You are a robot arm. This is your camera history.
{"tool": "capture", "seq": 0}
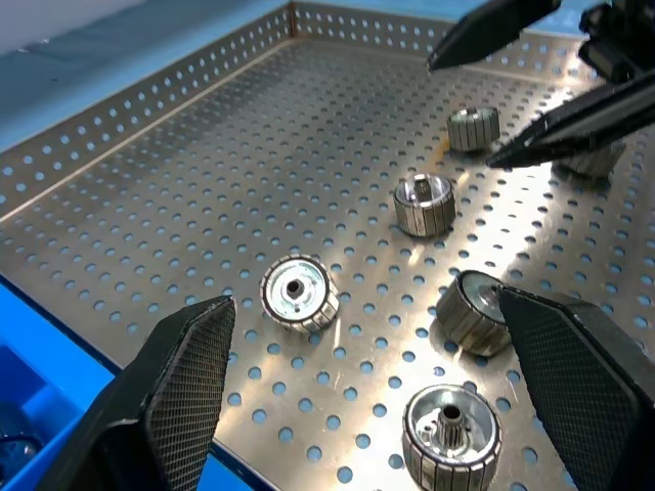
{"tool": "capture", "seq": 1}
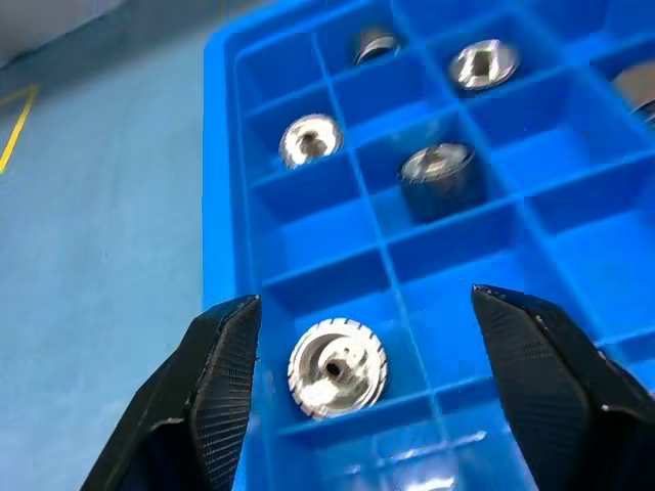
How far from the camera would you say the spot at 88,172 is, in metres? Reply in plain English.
The spot at 88,172 has a depth from the camera of 0.320 metres.
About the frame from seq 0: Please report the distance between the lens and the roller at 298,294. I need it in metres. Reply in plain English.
Looking through the camera, the roller at 298,294 is about 0.203 metres away.
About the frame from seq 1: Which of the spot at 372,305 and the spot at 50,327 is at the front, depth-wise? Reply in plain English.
Between the spot at 50,327 and the spot at 372,305, the nearer to the camera turns out to be the spot at 372,305.
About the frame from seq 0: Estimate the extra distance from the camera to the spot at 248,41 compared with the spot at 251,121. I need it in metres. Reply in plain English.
Along the optical axis, the spot at 248,41 is offset behind the spot at 251,121 by 0.060 metres.
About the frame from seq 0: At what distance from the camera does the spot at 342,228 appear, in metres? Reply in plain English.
As far as I can tell, the spot at 342,228 is 0.259 metres from the camera.
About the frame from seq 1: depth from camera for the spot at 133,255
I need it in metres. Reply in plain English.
The estimated depth of the spot at 133,255 from the camera is 0.253 metres.
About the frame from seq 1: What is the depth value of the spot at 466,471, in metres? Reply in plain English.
The spot at 466,471 sits 0.137 metres from the camera.
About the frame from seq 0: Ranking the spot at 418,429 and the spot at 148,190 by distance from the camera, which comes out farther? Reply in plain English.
Between the spot at 418,429 and the spot at 148,190, the object deeper in the scene is the spot at 148,190.
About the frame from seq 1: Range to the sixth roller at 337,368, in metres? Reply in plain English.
The sixth roller at 337,368 has a depth from the camera of 0.151 metres.
